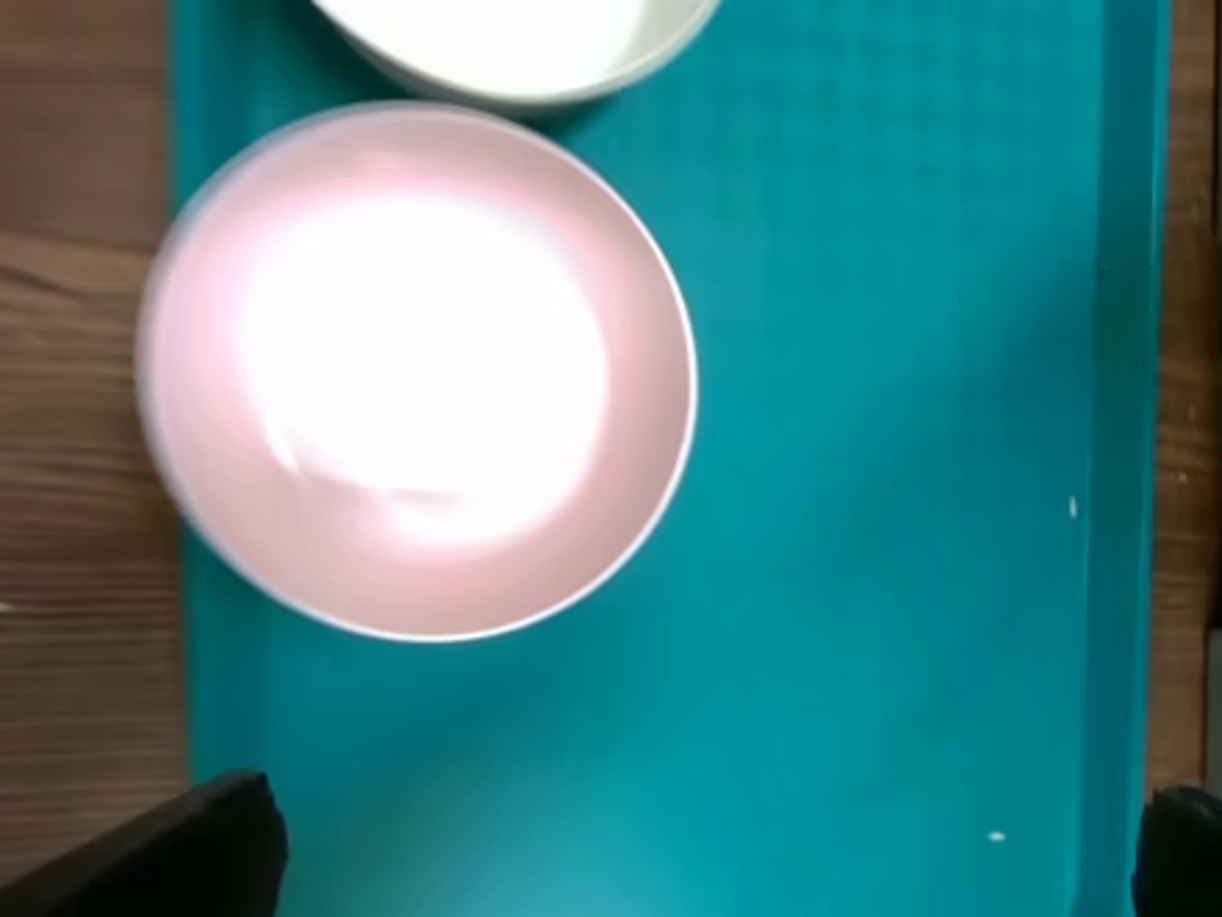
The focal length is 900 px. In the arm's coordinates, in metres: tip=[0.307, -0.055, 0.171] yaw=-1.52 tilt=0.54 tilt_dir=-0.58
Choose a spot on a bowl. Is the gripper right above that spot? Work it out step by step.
Bowl: pixel (417, 361)
Spot straight below the gripper: (533, 630)
Gap right in the picture ~ -0.025 m
Gap up in the picture ~ 0.066 m
Picture right, in the arm's axes = (cos(yaw), sin(yaw)) = (cos(-1.52), sin(-1.52)) = (0.051, -0.999)
Picture up, in the arm's axes = (-sin(yaw), cos(yaw)) = (0.999, 0.051)
Move = gap right * picture right + gap up * picture up = -0.025 * (0.051, -0.999) + 0.066 * (0.999, 0.051) = (0.065, 0.028) m
Target = tip + move = (0.307, -0.055) + (0.065, 0.028) = (0.372, -0.027) m
Length of the move = sqrt(0.065**2 + 0.028**2) = 0.071 m
Lined up (within 0.02 m)? 0.071 >= 0.02, so no
